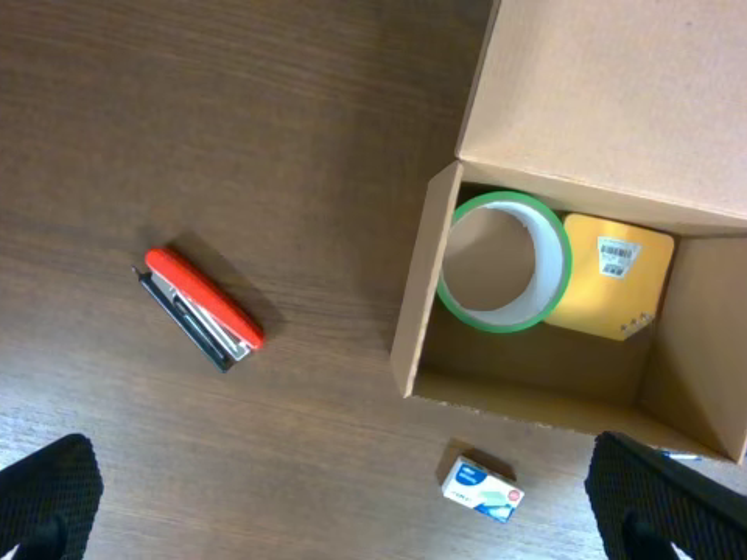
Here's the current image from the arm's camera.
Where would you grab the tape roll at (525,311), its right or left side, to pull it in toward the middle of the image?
Left
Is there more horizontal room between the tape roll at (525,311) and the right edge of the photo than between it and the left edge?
No
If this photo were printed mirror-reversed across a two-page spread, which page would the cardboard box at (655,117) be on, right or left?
Left
